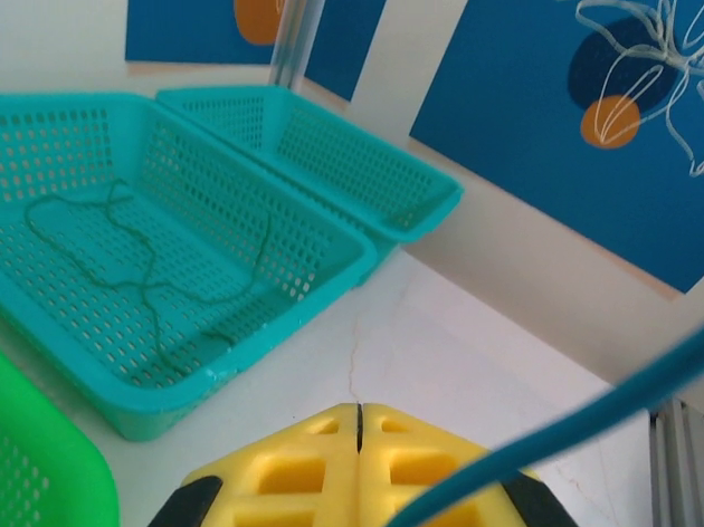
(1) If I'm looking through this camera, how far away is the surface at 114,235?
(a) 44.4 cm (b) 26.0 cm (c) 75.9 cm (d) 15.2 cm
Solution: a
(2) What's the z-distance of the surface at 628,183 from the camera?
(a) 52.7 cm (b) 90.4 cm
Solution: a
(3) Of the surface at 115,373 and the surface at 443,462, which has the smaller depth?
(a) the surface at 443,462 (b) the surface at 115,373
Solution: a
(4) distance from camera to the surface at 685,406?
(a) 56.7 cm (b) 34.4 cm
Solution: a
